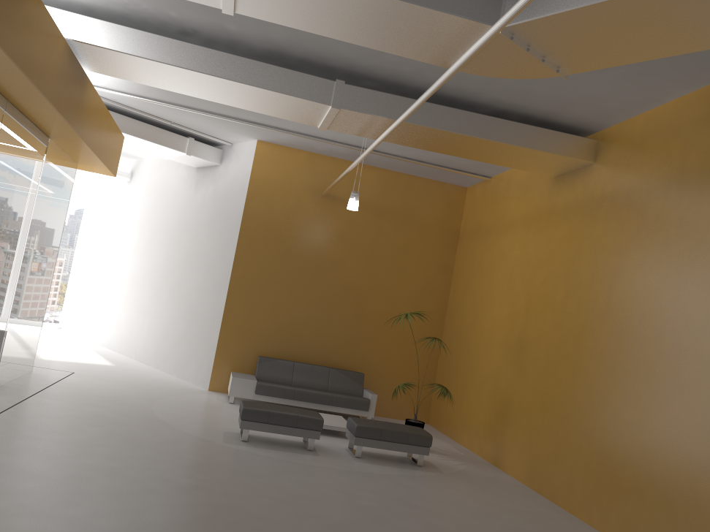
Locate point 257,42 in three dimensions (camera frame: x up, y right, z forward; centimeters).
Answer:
(249, -109, 720)

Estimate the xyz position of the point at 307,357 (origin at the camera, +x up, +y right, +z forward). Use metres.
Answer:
(-1.64, -0.85, 11.59)

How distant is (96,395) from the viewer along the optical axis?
8947 millimetres

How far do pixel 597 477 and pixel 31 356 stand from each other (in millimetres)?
7968

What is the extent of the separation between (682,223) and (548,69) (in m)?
2.05

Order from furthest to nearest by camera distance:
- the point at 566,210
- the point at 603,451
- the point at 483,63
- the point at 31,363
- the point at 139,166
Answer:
1. the point at 139,166
2. the point at 31,363
3. the point at 566,210
4. the point at 603,451
5. the point at 483,63

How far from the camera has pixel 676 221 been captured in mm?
6351

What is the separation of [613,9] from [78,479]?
542 centimetres

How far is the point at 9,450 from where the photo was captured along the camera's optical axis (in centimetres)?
571

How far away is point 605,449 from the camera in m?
6.76

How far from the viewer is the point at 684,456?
567 cm

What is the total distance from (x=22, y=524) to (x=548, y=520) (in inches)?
194

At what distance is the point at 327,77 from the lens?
25.8 ft

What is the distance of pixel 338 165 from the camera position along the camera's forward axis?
11854 millimetres

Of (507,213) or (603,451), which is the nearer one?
(603,451)

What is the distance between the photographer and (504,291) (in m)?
9.86

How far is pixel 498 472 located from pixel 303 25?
6211mm

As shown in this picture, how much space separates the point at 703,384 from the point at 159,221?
11.2 metres

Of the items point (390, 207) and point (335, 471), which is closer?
point (335, 471)

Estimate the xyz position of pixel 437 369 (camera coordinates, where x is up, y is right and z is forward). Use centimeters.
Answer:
(-192, 153, 1205)

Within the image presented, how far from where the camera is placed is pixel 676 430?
229 inches

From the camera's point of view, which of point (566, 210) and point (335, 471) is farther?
point (566, 210)

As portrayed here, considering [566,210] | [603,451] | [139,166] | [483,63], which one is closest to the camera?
[483,63]
